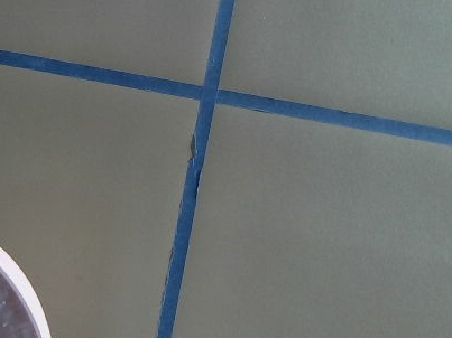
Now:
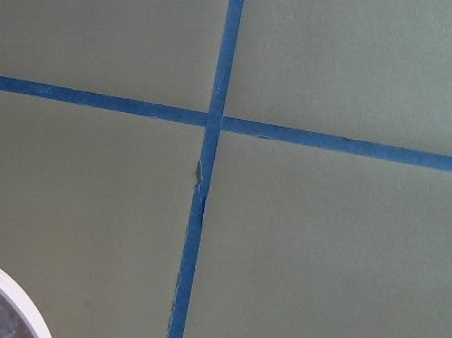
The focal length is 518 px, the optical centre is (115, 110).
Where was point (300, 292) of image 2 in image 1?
[295, 267]
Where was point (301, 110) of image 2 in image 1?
[297, 83]
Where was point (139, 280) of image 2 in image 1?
[132, 254]
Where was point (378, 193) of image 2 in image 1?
[375, 166]
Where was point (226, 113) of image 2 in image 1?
[221, 86]
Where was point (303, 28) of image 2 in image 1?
[300, 0]
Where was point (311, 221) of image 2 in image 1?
[307, 195]
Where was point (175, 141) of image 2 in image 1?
[169, 114]
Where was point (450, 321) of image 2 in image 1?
[447, 297]
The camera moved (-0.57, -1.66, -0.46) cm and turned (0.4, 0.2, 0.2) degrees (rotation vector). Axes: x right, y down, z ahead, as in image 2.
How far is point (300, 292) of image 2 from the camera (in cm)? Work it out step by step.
Same point in image 1: (295, 267)
Lens distortion: small
With the camera's turn undone = (295, 267) rotated by (-0.4, -0.2, -0.2) degrees = (294, 270)
Shift in y = 270 - 292 = -22 px
Pixels from centre = 270 - 110 = 160 px
Depth = (focal length · move down - pixels from centre · move ahead) / shift = (518 · (-1.66) - 160 · (-0.46)) / (-22) = (-859.88 - (-73.6)) / (-22) = -786.28 / (-22) = 35.7 cm
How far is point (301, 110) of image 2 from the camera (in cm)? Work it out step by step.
Same point in image 1: (297, 83)
Lens distortion: small
With the camera's turn undone = (297, 83) rotated by (-0.4, -0.2, -0.2) degrees = (295, 86)
Shift in y = 86 - 110 = -24 px
Pixels from centre = 86 - 110 = -24 px
Depth = (focal length · move down - pixels from centre · move ahead) / shift = (518 · (-1.66) - (-24) · (-0.46)) / (-24) = (-859.88 - 11.04) / (-24) = -870.92 / (-24) = 36.3 cm
